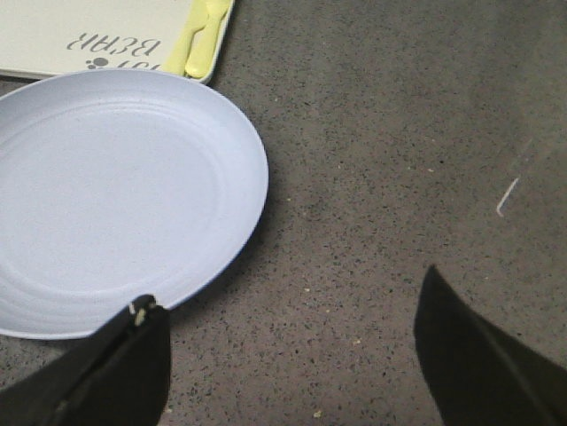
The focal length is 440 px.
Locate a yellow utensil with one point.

(205, 51)

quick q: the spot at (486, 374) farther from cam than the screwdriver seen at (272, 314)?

I don't see the screwdriver anywhere in the frame.

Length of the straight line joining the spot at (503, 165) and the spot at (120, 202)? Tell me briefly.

Just about 30.3 cm.

